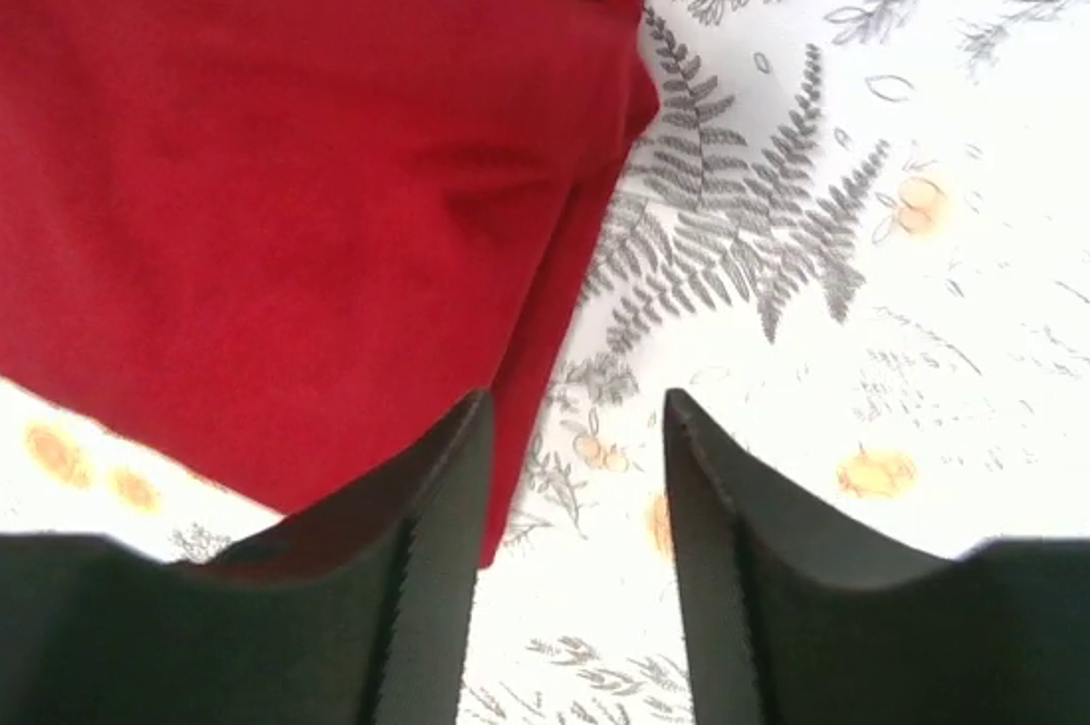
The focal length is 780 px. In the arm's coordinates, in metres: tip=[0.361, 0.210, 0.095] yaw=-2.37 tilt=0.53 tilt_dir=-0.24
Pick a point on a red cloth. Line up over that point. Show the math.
Red cloth: pixel (290, 139)
Going straight down, the gripper lands at: (660, 269)
Gap right in the picture: about -0.100 m
Gap up in the picture: about 0.033 m
Picture right, in the arm's axes = (cos(yaw), sin(yaw)) = (cos(-2.37), sin(-2.37)) = (-0.717, -0.697)
Picture up, in the arm's axes = (-sin(yaw), cos(yaw)) = (0.697, -0.717)
Move = gap right * picture right + gap up * picture up = -0.100 * (-0.717, -0.697) + 0.033 * (0.697, -0.717) = (0.095, 0.046) m
Target = tip + move = (0.361, 0.210) + (0.095, 0.046) = (0.456, 0.256) m
Length of the move = sqrt(0.095^2 + 0.046^2) = 0.106 m
Lined up already (within 0.02 m)? 0.106 >= 0.02, so no
